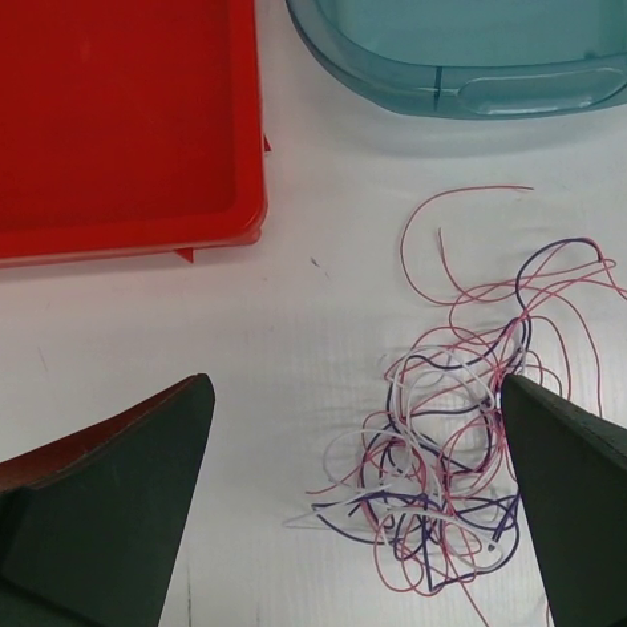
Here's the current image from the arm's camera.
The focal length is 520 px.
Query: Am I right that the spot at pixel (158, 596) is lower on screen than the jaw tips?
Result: Yes.
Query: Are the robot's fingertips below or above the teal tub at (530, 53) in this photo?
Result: The robot's fingertips appear below the teal tub at (530, 53) in the photo.
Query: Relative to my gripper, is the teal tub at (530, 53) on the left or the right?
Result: Pretty sure it's right.
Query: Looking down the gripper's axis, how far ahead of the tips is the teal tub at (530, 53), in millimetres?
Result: The teal tub at (530, 53): 272mm.
